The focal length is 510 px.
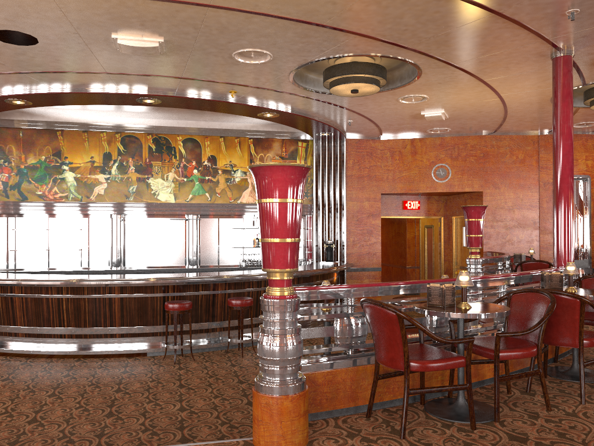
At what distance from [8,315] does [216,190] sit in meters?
4.34

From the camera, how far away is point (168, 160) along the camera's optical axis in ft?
32.5

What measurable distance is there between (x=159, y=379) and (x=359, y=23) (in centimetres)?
430

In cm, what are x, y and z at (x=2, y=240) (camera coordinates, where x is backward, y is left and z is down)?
(-940, 539, 18)

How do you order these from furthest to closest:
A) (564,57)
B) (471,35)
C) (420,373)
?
(564,57) → (471,35) → (420,373)

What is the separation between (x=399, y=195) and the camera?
11.2 m

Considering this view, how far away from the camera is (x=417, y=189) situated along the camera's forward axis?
34.2 feet

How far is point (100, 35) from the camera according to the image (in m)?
5.13

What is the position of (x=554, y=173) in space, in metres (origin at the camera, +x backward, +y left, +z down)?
(-5.66, -2.83, -0.62)

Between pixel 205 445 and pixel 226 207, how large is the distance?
738 cm

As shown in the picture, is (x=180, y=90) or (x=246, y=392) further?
(x=180, y=90)

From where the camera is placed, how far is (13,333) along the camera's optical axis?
23.1ft

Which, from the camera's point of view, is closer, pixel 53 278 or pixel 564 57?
pixel 564 57

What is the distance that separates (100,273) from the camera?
9.37 meters

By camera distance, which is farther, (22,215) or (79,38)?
(22,215)

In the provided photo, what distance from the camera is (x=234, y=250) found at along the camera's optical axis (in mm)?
10385

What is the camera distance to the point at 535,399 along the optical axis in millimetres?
3786

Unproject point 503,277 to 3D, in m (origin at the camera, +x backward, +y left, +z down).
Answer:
(-4.39, -1.76, 0.40)

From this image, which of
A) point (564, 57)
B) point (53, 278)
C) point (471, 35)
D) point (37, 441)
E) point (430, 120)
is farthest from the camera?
point (430, 120)

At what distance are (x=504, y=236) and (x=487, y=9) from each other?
6.43 metres

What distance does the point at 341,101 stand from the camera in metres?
7.74

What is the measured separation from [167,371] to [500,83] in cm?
560

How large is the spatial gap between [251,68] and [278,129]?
419cm
